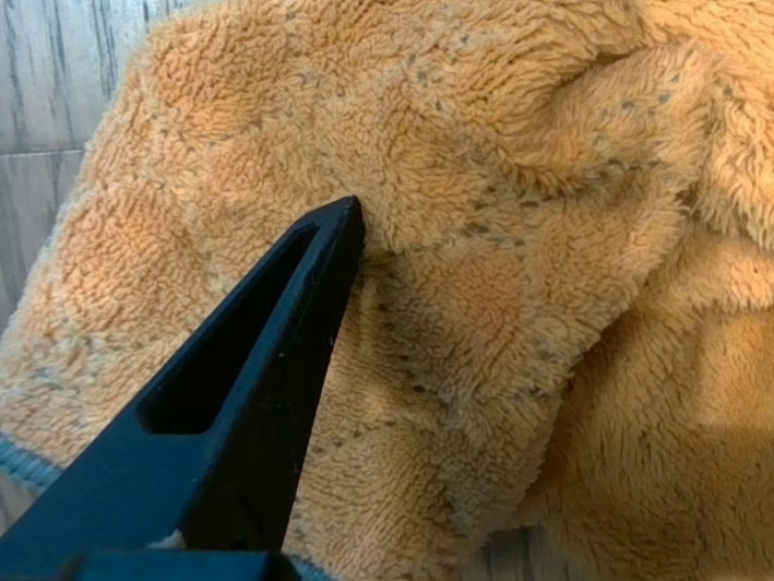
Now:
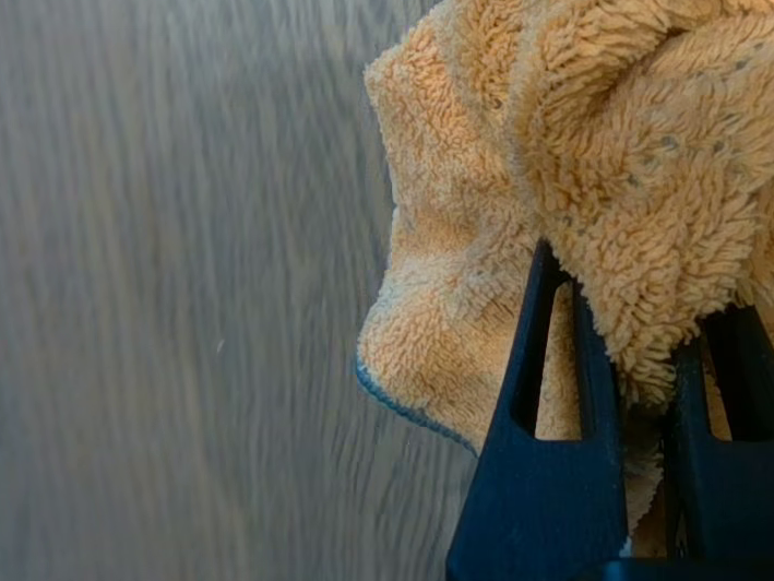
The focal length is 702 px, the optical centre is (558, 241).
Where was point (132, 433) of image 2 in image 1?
out of view
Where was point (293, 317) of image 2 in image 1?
out of view
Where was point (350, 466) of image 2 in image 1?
out of view
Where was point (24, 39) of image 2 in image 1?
out of view
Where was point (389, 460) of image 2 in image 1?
out of view
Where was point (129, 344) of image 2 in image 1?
out of view
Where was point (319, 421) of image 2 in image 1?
out of view
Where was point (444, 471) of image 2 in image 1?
out of view
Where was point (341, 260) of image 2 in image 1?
out of view
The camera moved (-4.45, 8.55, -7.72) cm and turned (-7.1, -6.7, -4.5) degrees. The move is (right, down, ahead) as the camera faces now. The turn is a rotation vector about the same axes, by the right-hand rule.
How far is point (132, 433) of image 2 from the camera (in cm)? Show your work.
In image 1: out of view, so can't triangulate
Estimated depth ≈ 30.0 cm
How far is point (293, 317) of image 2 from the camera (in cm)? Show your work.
In image 1: out of view, so can't triangulate
Estimated depth ≈ 27.9 cm
